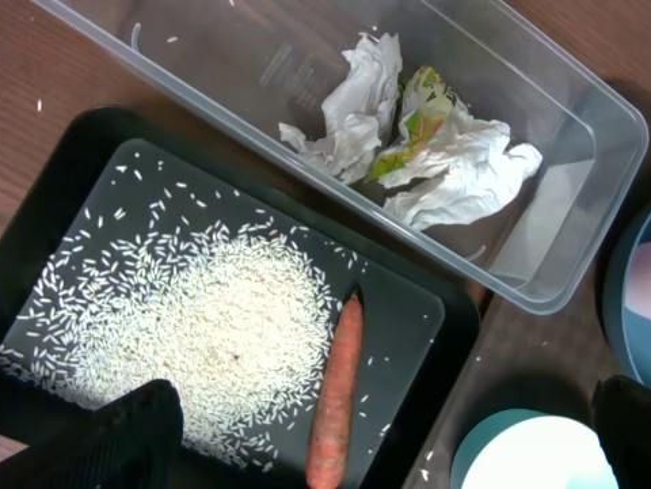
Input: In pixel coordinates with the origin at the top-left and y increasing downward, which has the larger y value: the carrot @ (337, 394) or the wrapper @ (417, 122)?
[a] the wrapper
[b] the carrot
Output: [b]
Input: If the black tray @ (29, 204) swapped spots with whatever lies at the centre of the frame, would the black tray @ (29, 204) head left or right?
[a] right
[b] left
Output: [a]
